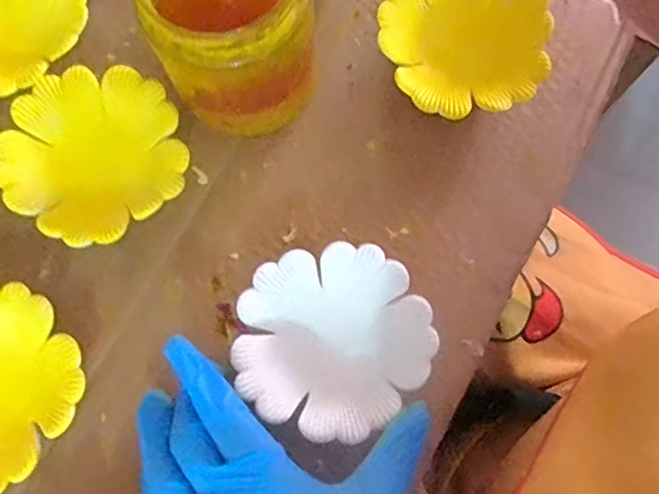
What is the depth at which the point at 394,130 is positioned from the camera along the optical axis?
0.345 metres

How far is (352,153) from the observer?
0.342m

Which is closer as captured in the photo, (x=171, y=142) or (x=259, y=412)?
(x=259, y=412)

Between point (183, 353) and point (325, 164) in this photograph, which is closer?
point (183, 353)

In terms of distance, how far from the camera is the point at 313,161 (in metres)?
0.343

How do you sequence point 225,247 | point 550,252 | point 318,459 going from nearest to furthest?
1. point 318,459
2. point 225,247
3. point 550,252

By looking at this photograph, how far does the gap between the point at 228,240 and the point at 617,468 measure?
0.223 m

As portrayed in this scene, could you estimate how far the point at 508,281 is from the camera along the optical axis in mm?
325

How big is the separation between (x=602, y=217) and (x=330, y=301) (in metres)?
0.858

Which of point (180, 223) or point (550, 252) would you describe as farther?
point (550, 252)

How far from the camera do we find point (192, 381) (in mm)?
273

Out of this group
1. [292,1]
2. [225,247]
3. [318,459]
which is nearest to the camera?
[292,1]

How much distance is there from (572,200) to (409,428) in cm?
85.8

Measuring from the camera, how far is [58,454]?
31.1 cm

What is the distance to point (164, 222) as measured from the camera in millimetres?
337

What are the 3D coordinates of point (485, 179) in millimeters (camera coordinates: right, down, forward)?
(91, -40, 337)

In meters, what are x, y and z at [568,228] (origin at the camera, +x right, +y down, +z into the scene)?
(0.180, -0.014, 0.432)

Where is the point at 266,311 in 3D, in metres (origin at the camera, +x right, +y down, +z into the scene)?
(-0.033, 0.033, 0.302)

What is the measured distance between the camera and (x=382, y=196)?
13.24 inches

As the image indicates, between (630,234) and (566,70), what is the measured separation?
0.761 metres

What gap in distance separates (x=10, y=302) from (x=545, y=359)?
0.324m

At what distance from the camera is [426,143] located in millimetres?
342

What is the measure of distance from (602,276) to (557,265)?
35 mm
